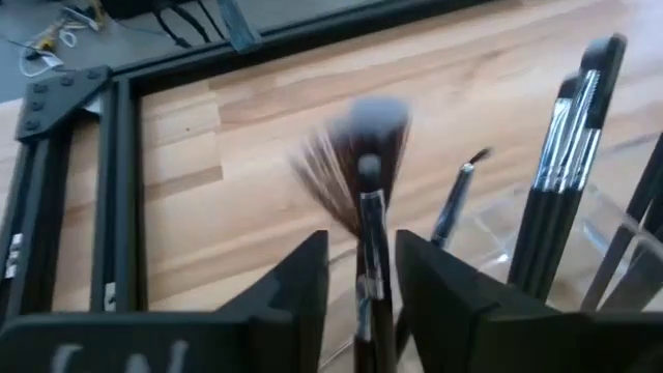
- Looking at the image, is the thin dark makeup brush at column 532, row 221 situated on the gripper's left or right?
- right
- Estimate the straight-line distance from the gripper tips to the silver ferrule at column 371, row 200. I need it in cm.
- 1.8 cm
